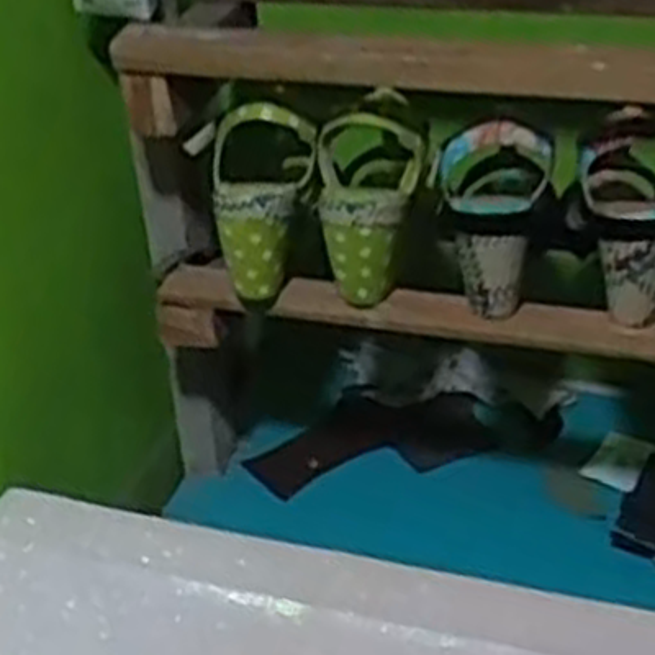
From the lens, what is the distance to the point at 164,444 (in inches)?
43.86

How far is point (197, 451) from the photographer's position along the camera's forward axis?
1.137 m

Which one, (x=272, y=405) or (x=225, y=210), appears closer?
(x=225, y=210)

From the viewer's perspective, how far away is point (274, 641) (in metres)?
0.773

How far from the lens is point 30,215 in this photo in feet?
3.130

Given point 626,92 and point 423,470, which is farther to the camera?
point 423,470

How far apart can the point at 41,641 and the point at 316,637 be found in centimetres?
18.6

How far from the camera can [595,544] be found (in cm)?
105.2

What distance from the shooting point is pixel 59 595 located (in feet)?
2.735

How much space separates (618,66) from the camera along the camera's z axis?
31.10 inches

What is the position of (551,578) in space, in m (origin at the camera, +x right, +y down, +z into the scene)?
(0.197, 0.222, 1.060)

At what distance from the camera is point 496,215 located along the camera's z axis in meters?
0.854

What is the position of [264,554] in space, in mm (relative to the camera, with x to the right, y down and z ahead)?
(-43, 156, 829)

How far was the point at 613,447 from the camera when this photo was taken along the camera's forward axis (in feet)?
3.832

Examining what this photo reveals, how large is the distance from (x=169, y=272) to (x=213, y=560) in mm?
275

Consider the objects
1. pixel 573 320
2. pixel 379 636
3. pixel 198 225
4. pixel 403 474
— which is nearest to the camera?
pixel 379 636

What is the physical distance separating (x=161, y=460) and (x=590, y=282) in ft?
1.368

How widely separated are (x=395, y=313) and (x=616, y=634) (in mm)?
299

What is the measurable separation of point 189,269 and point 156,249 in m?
0.096

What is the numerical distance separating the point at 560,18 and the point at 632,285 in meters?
0.213

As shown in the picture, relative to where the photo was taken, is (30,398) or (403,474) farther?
(403,474)

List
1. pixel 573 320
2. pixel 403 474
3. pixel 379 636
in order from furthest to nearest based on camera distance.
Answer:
pixel 403 474 > pixel 573 320 > pixel 379 636

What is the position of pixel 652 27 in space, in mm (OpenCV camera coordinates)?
(232, -214, 884)
